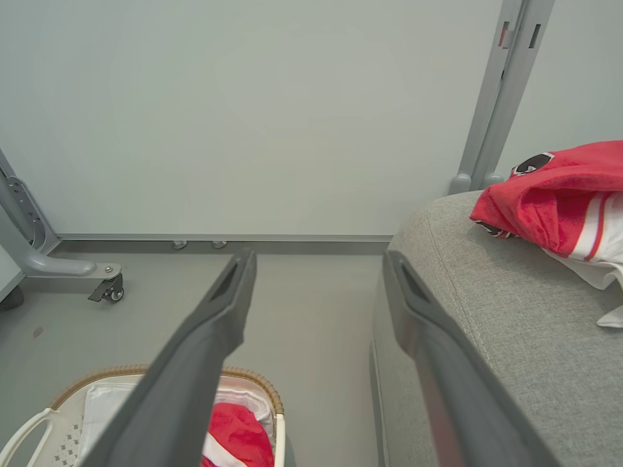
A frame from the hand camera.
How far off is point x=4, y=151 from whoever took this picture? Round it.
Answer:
The camera is 63 centimeters from point x=4, y=151.
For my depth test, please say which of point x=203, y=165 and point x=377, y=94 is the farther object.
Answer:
Point x=203, y=165, by depth.
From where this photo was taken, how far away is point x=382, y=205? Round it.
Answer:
Roughly 69 centimeters.
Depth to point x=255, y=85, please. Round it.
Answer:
Around 55 centimeters.
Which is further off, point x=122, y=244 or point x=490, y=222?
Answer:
Point x=122, y=244, by depth.
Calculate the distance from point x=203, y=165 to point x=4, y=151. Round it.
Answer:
Estimated: 42 centimeters.
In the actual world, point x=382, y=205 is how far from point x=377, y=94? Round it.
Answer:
roughly 23 centimeters
